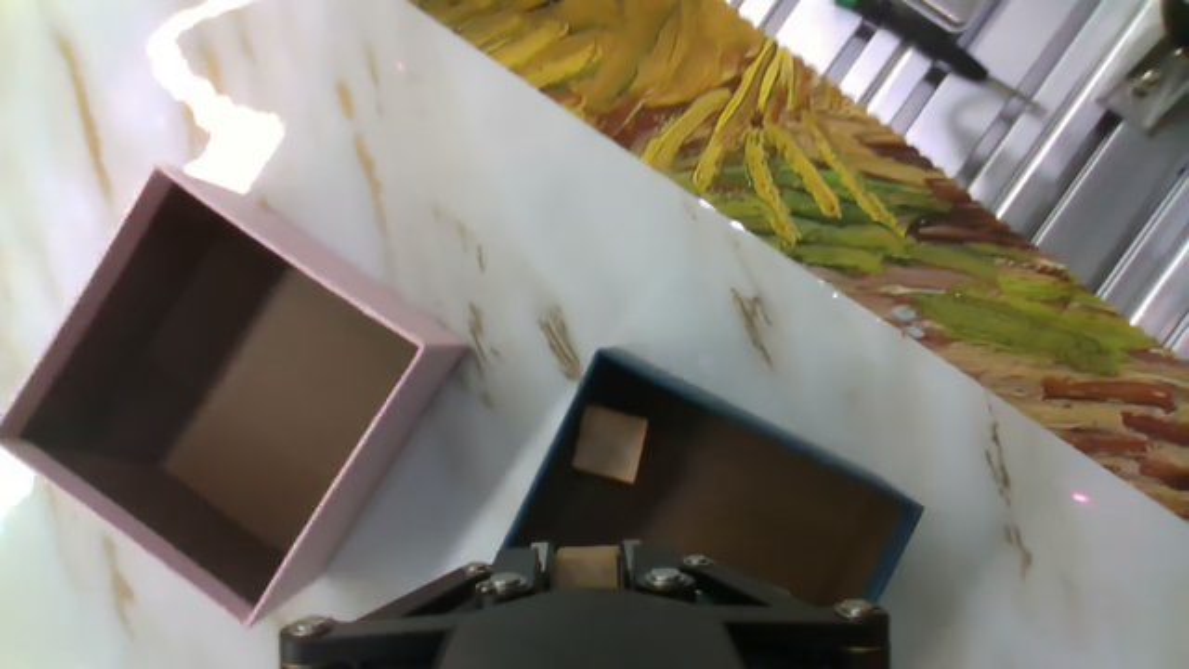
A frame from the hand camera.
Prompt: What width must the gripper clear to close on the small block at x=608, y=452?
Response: 0.029 meters

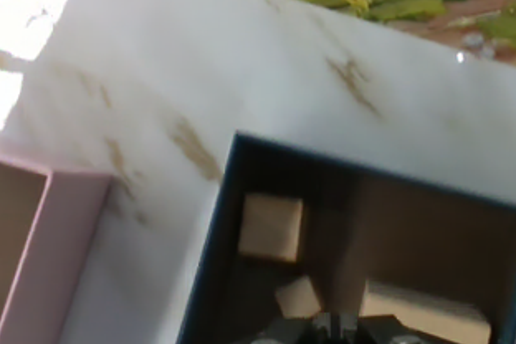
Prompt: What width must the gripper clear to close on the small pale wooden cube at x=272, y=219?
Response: 0.031 meters

